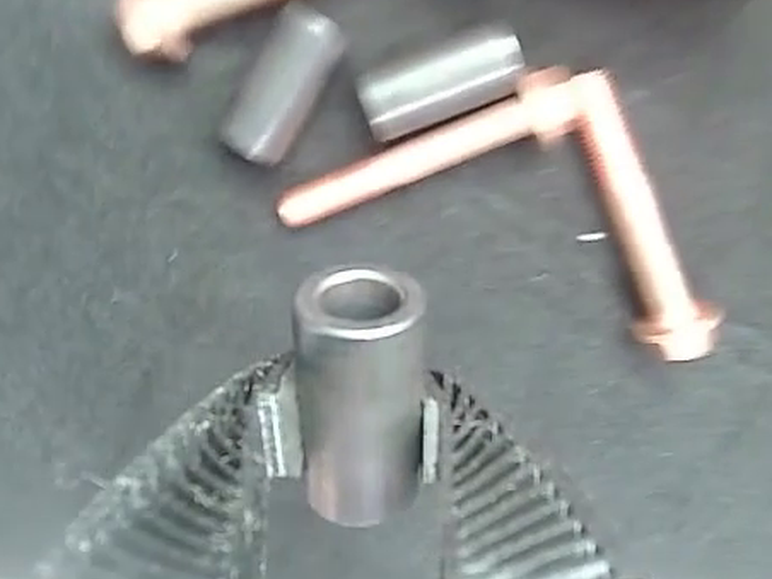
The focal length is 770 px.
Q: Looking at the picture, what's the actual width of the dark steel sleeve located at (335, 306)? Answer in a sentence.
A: The dark steel sleeve located at (335, 306) is roughly 0.8 inches across.
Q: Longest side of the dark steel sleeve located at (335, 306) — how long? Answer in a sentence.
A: Measured end to end, the dark steel sleeve located at (335, 306) is approximately 1.6 inches.
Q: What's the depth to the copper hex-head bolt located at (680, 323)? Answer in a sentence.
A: The z-distance from the camera to the copper hex-head bolt located at (680, 323) is 7.8 inches.
